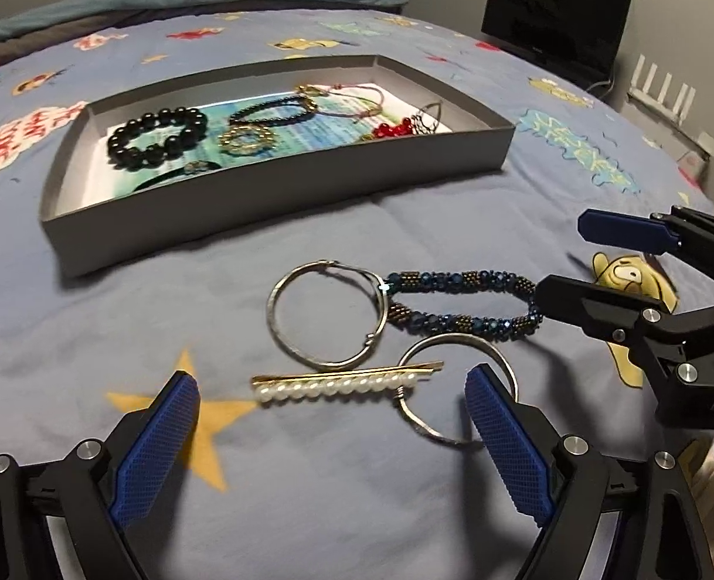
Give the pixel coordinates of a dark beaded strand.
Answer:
(275, 114)

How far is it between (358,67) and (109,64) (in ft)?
1.400

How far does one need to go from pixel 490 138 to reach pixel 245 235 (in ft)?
0.558

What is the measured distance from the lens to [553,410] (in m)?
0.126

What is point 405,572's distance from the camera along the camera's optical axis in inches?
3.43

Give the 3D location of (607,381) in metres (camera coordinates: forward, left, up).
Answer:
(0.137, -0.118, -0.044)

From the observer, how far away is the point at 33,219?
0.158m

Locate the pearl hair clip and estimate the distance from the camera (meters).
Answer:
(333,386), 0.121 meters

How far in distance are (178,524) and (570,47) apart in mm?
1714

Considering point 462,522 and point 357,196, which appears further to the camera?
point 357,196

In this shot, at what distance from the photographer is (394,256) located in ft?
0.547

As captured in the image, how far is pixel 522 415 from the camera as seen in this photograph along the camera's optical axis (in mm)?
86

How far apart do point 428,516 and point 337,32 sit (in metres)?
0.774

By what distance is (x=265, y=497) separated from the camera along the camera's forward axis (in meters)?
0.098

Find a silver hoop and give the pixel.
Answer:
(456, 386)

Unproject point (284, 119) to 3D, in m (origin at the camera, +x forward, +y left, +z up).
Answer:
(0.255, 0.056, 0.133)

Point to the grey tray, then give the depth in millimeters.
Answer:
[275,199], 168 millimeters

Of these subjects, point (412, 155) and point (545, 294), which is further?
point (412, 155)

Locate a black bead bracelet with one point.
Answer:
(157, 137)

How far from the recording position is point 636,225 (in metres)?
0.147

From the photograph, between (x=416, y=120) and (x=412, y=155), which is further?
(x=416, y=120)

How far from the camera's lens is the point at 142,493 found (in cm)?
6.4
